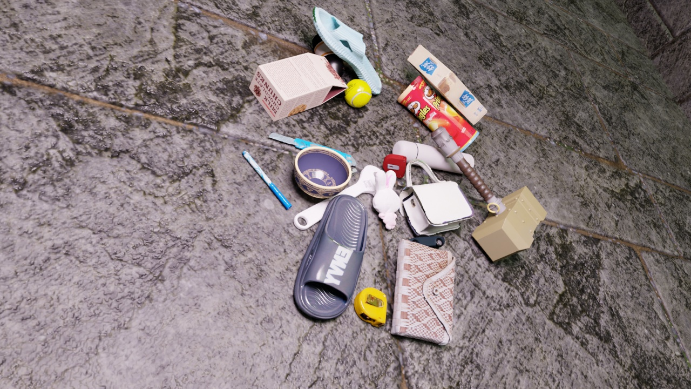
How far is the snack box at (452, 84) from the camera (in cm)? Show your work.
Edge pixels: (413, 51), (482, 117)
Actual size across the view ≈ 25.0 cm
Apparent size = √((482 - 413)² + (117 - 51)²) = 95 px
Focal length ≈ 500 px
Depth = focal length × actual size / apparent size = 500 × 25.0 / 95 = 131.6 cm
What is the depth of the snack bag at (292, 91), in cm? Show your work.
Edge pixels: (255, 97), (335, 70)
Actual size across the view ≈ 18.4 cm
Apparent size = √((335 - 255)² + (97 - 70)²) = 84 px
Depth = focal length × actual size / apparent size = 500 × 18.4 / 84 = 109.5 cm
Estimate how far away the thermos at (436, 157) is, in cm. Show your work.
Edge pixels: (392, 148), (474, 166)
Actual size across the view ≈ 20.3 cm
Apparent size = √((474 - 392)² + (166 - 148)²) = 84 px
Depth = focal length × actual size / apparent size = 500 × 20.3 / 84 = 120.8 cm
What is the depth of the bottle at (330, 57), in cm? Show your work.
Edge pixels: (312, 40), (343, 73)
Actual size across the view ≈ 11.1 cm
Apparent size = √((343 - 312)² + (73 - 40)²) = 45 px
Depth = focal length × actual size / apparent size = 500 × 11.1 / 45 = 123.3 cm
